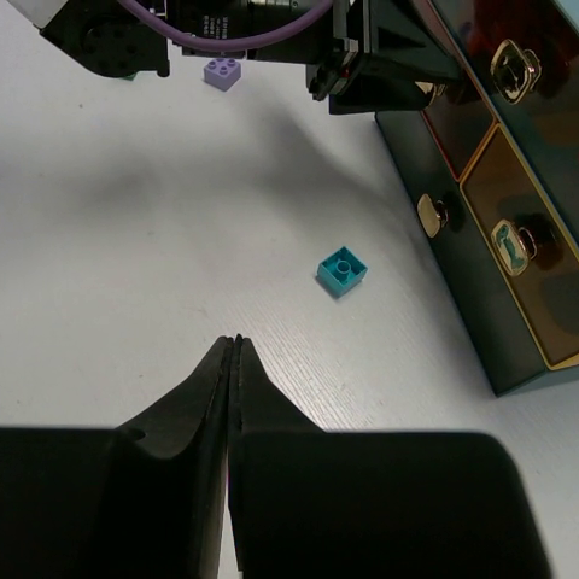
> Pushing the tan handle at [515, 66] away from the lego at [341, 270]: left or right, camera view?
Right
> A horizontal line sweeps up the photo from the bottom edge. Which of the tan handle at [515, 66] or the lego at [341, 270] does it touch first?
The lego
> Counting items across the picture from one side, which side, right or left, should you count from for the tan handle at [515, 66] to be counted after the lego at [341, 270]?
Left
> Pushed sideways the long way to the frame's border, which border does the top drawer at [574, 123] hit, left or right?
Left
